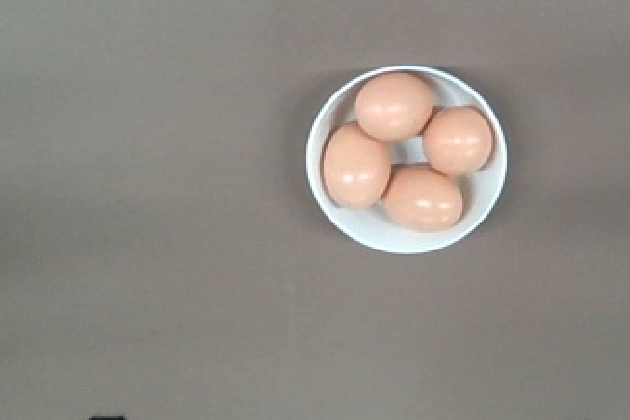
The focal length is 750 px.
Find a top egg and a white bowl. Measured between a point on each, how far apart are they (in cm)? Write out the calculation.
Top egg: at (392, 101), depth ≈ 42.9 cm
White bowl: at (367, 226), depth ≈ 46.9 cm
Offset in the image plane ≈ 7.7 cm
Depth offset = 46.9 − 42.9 = 4.0 cm
Straight-line distance = √(offset in the image plane² + depth offset²) = √(7.7² + 4.0²) = 8.7 cm
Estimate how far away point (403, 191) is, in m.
0.457
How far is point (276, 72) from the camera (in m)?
0.478
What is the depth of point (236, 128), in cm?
49.1
